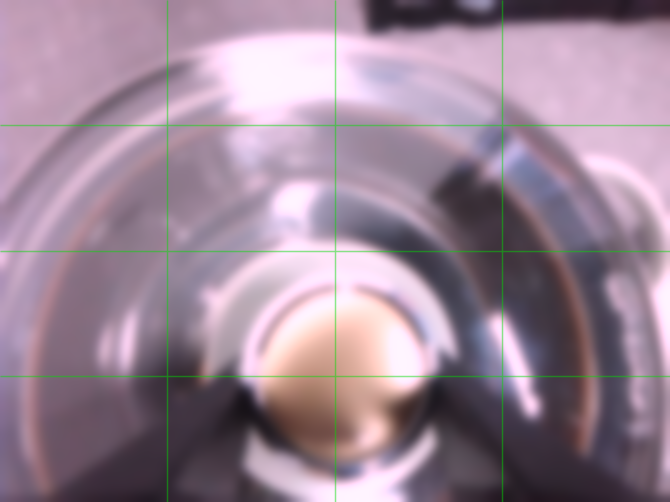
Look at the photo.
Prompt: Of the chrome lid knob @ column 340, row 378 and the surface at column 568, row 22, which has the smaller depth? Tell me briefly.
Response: The chrome lid knob @ column 340, row 378 is in front.

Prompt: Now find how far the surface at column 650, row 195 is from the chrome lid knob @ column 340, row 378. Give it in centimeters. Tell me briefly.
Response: Looks like 17.1 cm.

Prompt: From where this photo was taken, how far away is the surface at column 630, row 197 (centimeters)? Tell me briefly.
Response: Somewhere near 20.8 cm.

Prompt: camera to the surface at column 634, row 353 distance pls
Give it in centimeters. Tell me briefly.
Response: Somewhere near 17.9 cm.

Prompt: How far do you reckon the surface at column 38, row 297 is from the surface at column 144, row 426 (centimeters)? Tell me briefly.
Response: It's about 8.4 cm.

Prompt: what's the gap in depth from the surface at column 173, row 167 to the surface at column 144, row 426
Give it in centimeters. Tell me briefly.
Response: The surface at column 144, row 426 sits 2.9 cm further back.

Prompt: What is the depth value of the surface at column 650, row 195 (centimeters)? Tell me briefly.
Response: Maybe 20.4 cm.

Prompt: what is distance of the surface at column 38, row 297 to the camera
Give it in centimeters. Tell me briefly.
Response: Approximately 16.7 cm.

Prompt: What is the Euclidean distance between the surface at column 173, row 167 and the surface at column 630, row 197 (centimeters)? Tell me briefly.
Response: Approximately 19.3 cm.

